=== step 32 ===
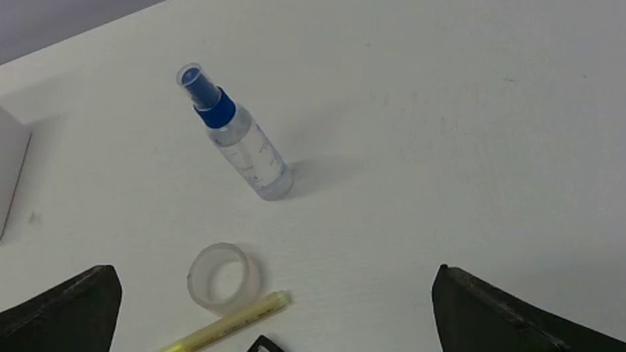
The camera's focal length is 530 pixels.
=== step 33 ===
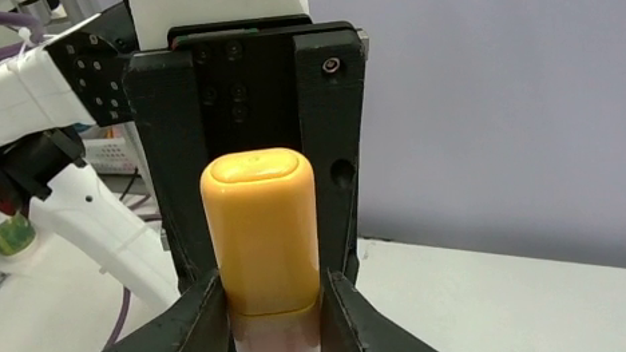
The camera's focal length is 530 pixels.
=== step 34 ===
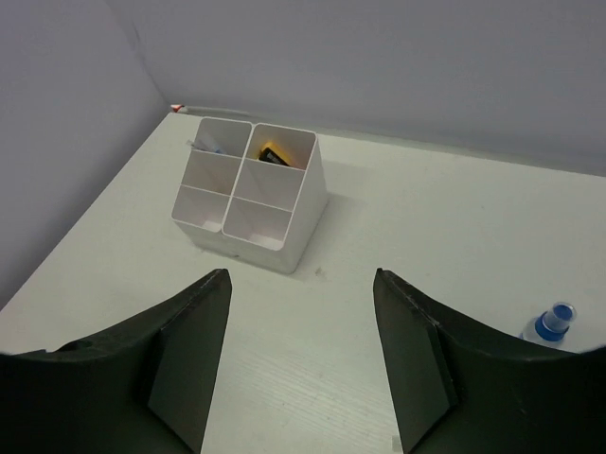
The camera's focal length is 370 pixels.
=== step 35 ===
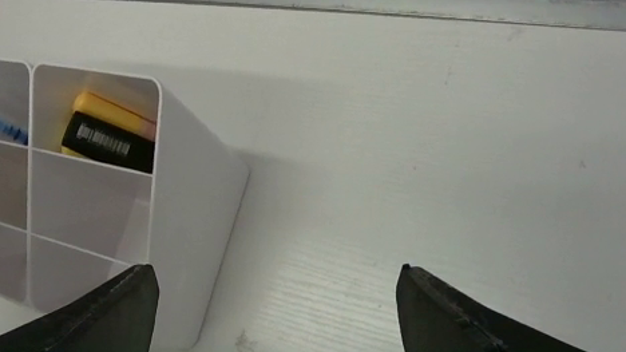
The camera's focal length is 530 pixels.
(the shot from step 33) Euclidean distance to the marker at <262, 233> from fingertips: 0.038m.
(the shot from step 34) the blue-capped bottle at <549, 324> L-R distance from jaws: 0.212m to the right.
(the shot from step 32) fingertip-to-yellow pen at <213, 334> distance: 0.229m.
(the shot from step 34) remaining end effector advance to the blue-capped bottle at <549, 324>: 0.061m.
